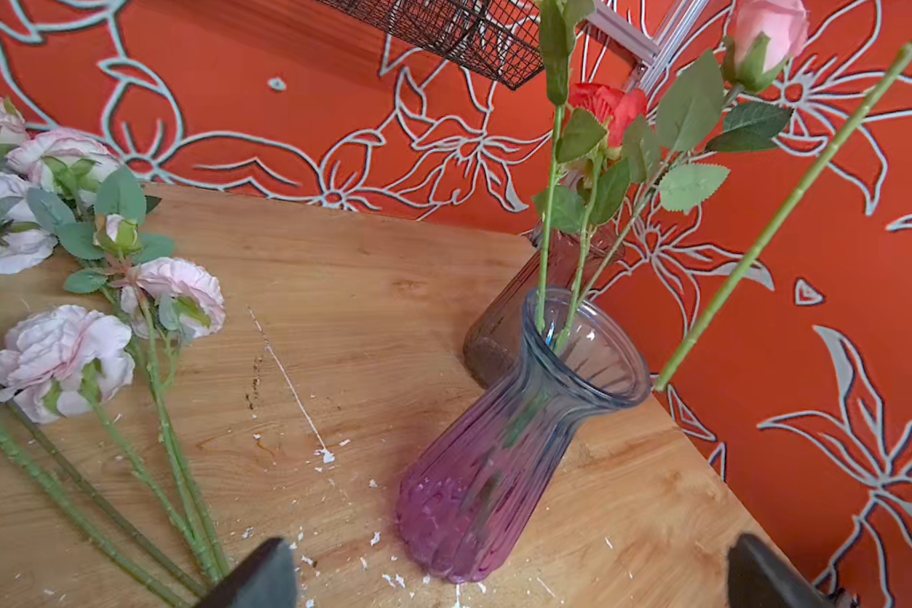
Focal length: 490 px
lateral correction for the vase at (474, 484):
Left 0.021 meters
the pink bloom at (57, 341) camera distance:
0.311 meters
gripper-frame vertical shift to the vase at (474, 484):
Down 0.189 meters
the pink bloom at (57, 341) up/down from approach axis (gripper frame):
Down 0.084 meters
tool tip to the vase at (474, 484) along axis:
0.189 meters
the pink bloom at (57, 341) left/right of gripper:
Left
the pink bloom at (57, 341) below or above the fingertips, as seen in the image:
Above
